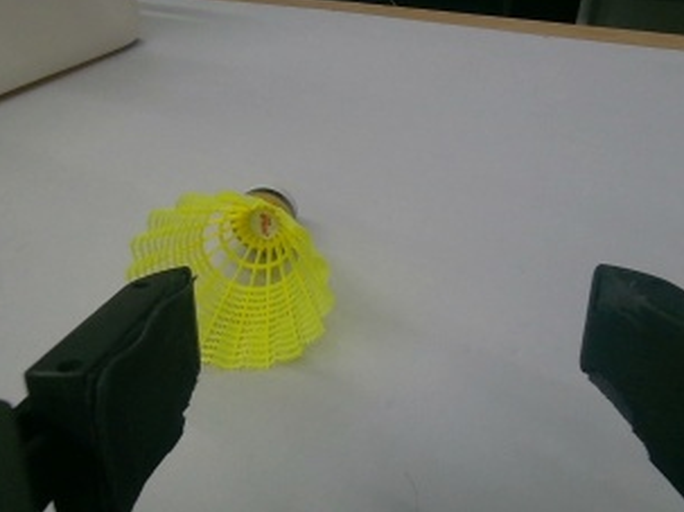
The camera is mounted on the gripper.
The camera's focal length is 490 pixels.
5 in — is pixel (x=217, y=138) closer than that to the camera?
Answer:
no
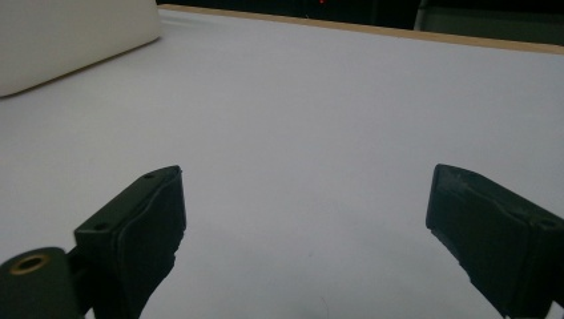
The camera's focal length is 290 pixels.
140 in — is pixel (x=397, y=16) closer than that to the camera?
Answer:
yes
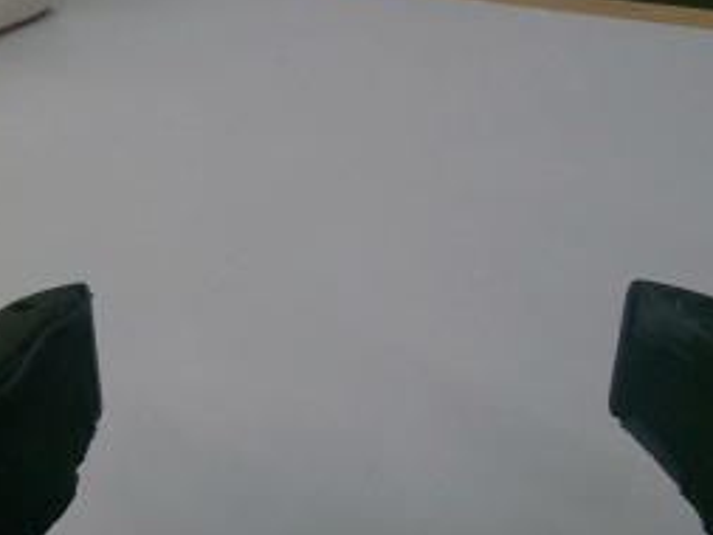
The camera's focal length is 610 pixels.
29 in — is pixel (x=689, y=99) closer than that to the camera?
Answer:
yes
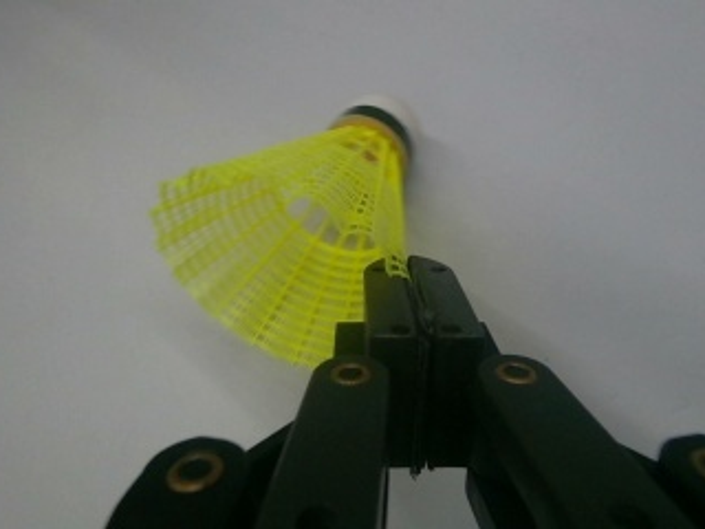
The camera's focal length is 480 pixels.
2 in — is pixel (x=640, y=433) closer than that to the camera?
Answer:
no
